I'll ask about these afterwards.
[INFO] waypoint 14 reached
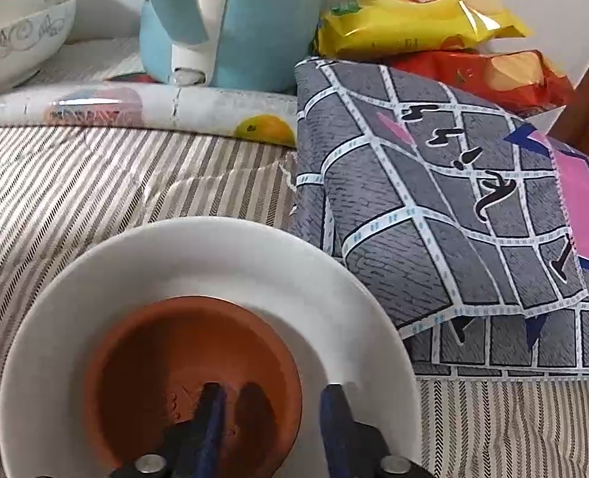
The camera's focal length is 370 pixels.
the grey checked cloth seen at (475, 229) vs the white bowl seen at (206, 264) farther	the grey checked cloth
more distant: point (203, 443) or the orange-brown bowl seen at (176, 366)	the orange-brown bowl seen at (176, 366)
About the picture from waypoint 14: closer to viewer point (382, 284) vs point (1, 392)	point (1, 392)
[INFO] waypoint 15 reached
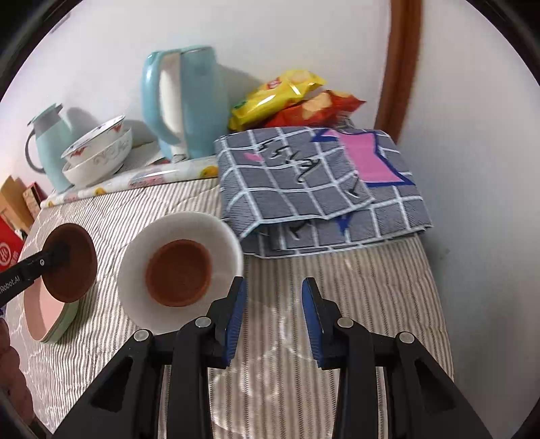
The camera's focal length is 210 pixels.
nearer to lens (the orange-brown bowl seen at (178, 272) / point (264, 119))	the orange-brown bowl seen at (178, 272)
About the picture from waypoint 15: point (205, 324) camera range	70 millimetres
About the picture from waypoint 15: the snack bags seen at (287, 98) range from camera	296 millimetres
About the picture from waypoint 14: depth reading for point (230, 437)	107 millimetres
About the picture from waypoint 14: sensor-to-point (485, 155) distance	201 millimetres
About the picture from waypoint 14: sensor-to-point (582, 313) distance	183 millimetres
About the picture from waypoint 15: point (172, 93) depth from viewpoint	234 millimetres
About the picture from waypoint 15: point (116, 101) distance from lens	323 millimetres
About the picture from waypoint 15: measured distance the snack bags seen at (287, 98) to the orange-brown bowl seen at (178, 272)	305 millimetres
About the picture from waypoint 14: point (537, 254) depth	189 millimetres
